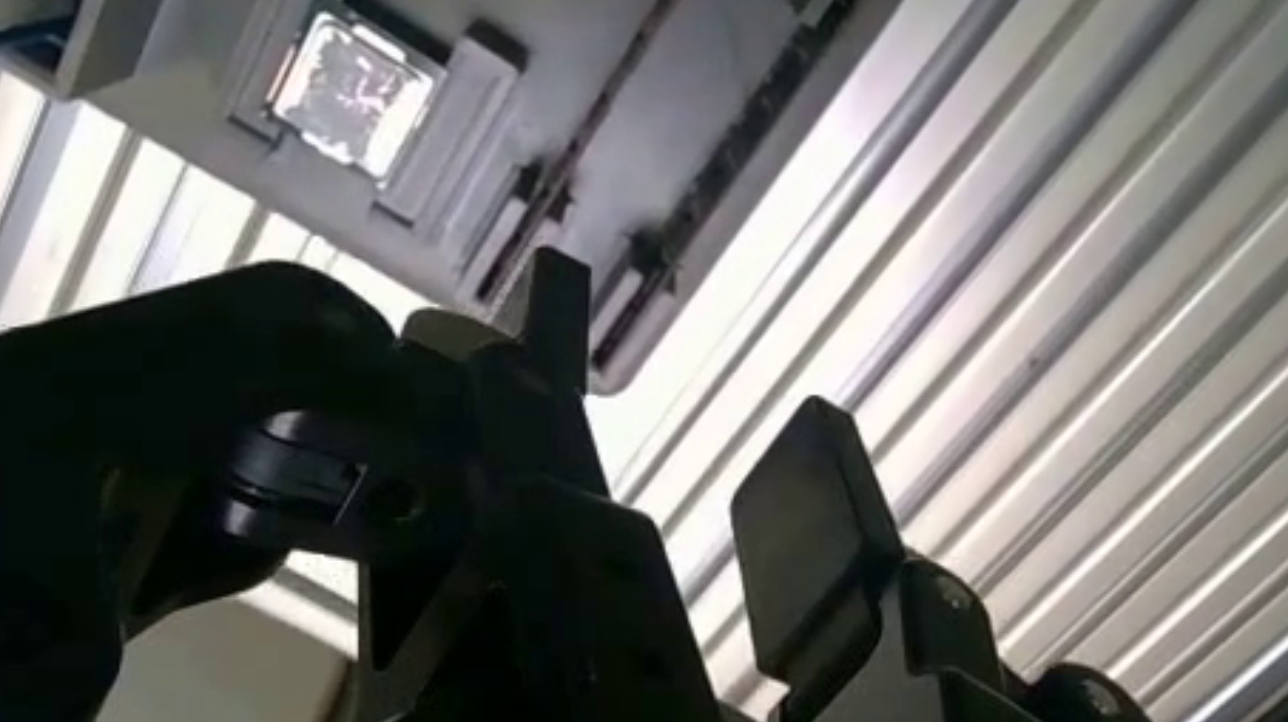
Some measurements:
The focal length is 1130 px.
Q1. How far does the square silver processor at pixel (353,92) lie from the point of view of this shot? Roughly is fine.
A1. Estimated at 11 inches.

